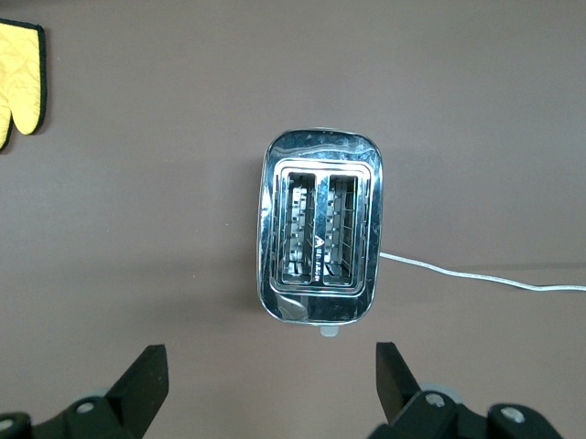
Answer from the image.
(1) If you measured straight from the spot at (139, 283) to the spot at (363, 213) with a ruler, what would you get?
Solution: 0.420m
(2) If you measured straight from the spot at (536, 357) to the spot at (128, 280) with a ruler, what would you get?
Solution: 0.748m
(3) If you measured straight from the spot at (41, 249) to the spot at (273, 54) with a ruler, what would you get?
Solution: 0.530m
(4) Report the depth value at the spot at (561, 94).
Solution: 0.621m
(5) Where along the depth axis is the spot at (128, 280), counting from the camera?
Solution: 0.622m
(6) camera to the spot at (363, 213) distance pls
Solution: 0.444m
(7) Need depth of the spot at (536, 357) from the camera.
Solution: 0.641m
